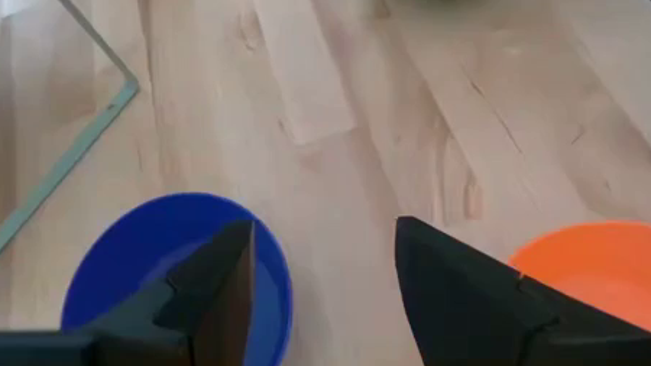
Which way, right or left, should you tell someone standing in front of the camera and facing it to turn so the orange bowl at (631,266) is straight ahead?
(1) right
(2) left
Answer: 2
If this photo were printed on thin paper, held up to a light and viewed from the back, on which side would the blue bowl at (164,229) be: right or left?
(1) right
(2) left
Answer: 1
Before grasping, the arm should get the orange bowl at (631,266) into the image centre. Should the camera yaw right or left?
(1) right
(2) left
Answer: 1
